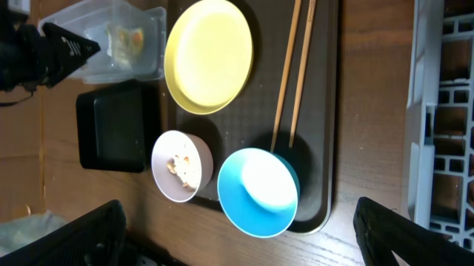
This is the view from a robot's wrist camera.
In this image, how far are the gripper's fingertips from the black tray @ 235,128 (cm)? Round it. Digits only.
29

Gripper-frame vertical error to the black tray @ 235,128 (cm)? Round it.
8 down

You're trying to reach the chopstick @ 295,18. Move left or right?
right

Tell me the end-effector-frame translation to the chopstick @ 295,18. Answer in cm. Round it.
8 right / 8 up / 28 forward

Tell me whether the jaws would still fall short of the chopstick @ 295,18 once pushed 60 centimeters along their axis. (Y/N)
N

